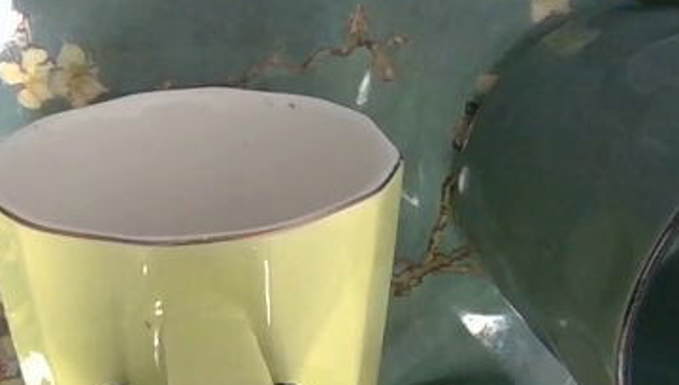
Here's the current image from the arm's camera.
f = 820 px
[request] Looking at this photo, what's the depth of the lime mug @ [191, 244] (cm)? A rough figure will do. Answer in a sentence.
[reply] The lime mug @ [191, 244] lies at roughly 13 cm from the camera.
[request] Report the depth value at the spot at pixel [78, 12]. [cm] A rough figure will do. Answer in a sentence.
[reply] The distance from the camera to the spot at pixel [78, 12] is 19 cm.
[request] The dark green mug @ [608, 159] is how far from the camera (cm)? A rough figure will do. Answer in a sentence.
[reply] The dark green mug @ [608, 159] is at a depth of 17 cm.
[request] which is deeper the spot at pixel [308, 276] or the spot at pixel [391, 368]
Answer in a sentence.
[reply] When the spot at pixel [308, 276] and the spot at pixel [391, 368] are compared by camera distance, the farther is the spot at pixel [391, 368].
[request] What depth would a depth sensor at the camera report for the spot at pixel [291, 216] (cm)? A rough figure will do. Answer in a sentence.
[reply] From the lens, the spot at pixel [291, 216] is about 14 cm away.
[request] From where this photo was taken, how far away is the spot at pixel [59, 193] (cm)? A rough figure will do. Answer in a sentence.
[reply] The distance from the camera to the spot at pixel [59, 193] is 15 cm.
[request] Depth to the spot at pixel [353, 297], please. [cm] A rough figure will do. Answer in a sentence.
[reply] The distance from the camera to the spot at pixel [353, 297] is 15 cm.
[request] Give the 3D distance separating the spot at pixel [78, 12] and the lime mug @ [191, 244]. [cm] A rough figure will do. Answer in a sentence.
[reply] The actual distance between the spot at pixel [78, 12] and the lime mug @ [191, 244] is close to 8 cm.
